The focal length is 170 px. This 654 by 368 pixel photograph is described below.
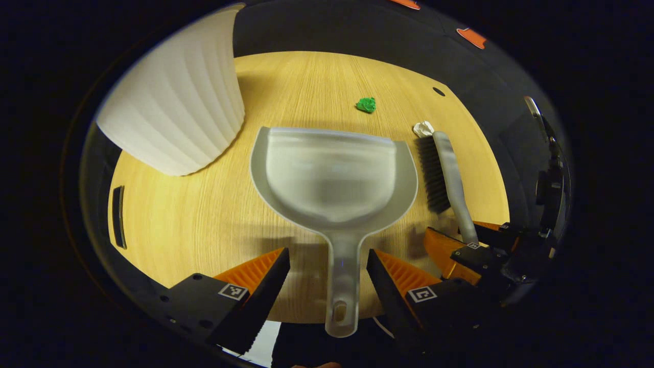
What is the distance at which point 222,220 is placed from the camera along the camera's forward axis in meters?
0.17

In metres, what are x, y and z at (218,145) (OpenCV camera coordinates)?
(-0.143, -0.061, 0.176)

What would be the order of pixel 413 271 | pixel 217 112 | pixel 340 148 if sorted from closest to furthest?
pixel 413 271 → pixel 217 112 → pixel 340 148

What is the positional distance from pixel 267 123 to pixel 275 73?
0.627ft

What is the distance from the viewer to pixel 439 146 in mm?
199

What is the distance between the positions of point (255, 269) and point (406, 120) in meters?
0.35

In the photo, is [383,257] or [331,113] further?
[331,113]

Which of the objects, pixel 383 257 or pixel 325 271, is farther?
pixel 325 271

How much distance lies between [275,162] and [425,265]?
0.880 ft

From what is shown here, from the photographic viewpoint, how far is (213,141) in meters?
0.16

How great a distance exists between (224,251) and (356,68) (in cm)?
52.0

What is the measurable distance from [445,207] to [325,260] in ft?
0.64

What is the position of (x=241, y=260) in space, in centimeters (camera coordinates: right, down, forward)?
(-10.1, 10.2, 15.9)

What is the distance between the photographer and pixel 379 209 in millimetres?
197

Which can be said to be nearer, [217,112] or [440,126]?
[217,112]

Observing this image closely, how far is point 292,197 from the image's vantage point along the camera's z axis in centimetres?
19.2

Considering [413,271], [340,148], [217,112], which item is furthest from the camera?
[340,148]

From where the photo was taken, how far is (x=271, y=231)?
0.582 ft

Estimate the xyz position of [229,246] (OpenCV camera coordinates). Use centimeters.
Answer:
(-11.9, 8.4, 16.3)

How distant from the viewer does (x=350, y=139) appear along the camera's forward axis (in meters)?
0.21

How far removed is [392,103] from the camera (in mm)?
285

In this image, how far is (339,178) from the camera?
0.21 m

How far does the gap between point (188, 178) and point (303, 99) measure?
0.804 ft
